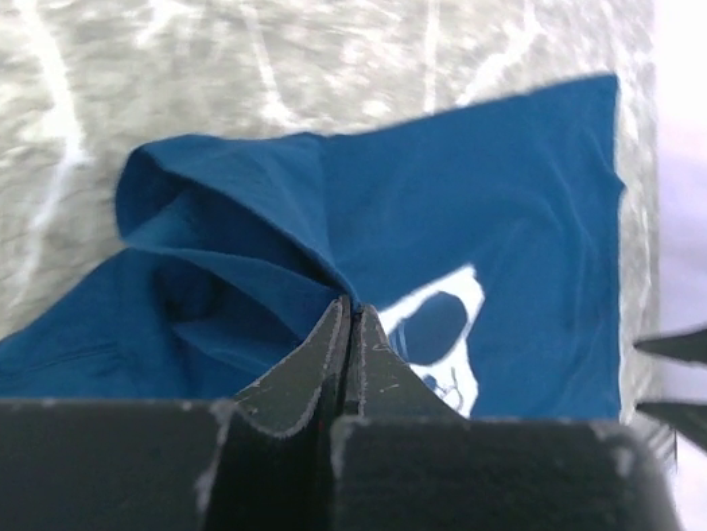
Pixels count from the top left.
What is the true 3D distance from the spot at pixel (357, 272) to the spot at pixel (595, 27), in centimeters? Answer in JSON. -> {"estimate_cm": 38.3}
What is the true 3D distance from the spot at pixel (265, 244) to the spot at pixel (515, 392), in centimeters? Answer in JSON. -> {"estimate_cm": 32.2}
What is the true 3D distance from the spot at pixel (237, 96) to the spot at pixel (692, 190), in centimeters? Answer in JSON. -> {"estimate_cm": 58.1}
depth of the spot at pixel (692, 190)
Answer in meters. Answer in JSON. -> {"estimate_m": 0.621}
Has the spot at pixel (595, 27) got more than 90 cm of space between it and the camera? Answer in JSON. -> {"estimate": false}
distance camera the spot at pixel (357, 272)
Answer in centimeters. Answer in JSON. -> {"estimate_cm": 34.7}
